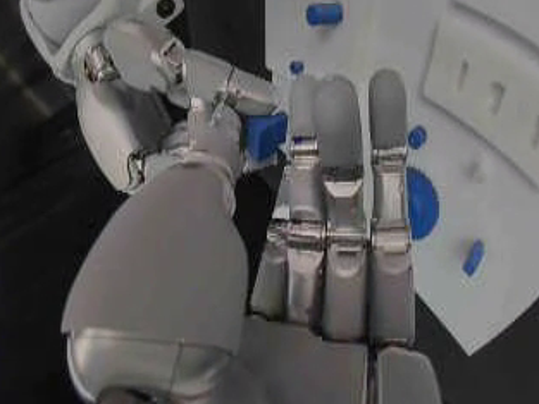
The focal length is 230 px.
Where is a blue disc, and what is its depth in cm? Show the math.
Location: (424, 208)
Opposite edges: (422, 172), (422, 238)
Span in pixels = 238 - 172 = 66 px
Actual span ≈ 5.1 cm
Distance = focal length × actual span / span in pixels = 230 × 5.1 / 66 = 17.8 cm
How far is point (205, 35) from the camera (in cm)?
51.7
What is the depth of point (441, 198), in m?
0.167
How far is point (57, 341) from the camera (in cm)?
51.6
